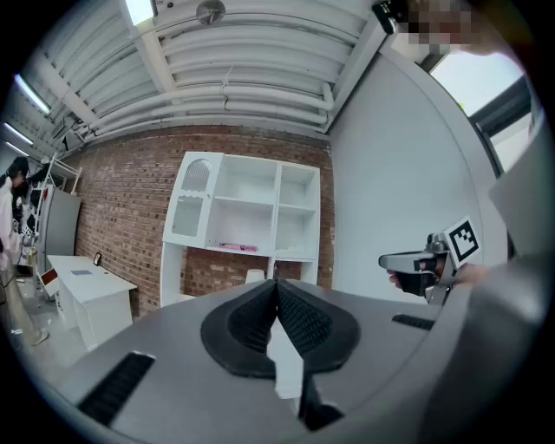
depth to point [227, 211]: 39.5 inches
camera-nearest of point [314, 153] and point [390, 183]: point [390, 183]
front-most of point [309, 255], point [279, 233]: point [309, 255]
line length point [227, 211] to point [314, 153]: 43.0 inches
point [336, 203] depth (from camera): 48.2 inches
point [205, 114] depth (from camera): 41.8 inches
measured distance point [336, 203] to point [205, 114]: 65.1 inches
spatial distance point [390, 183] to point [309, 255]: 27.1 inches
